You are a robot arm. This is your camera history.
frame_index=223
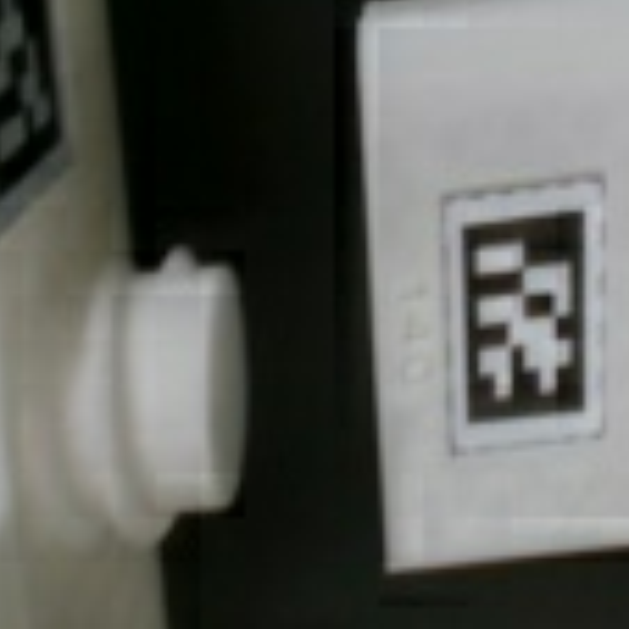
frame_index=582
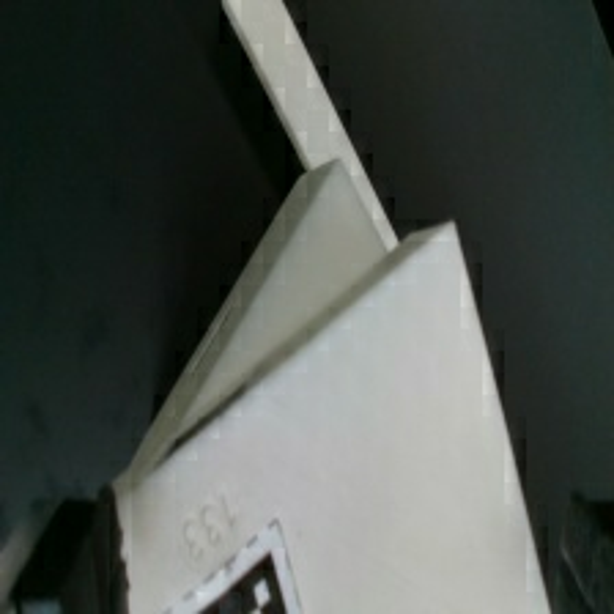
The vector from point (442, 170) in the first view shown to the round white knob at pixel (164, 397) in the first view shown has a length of 48 mm.
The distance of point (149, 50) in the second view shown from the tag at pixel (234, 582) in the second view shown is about 202 mm.
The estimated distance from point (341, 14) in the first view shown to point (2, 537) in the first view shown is 70 mm.
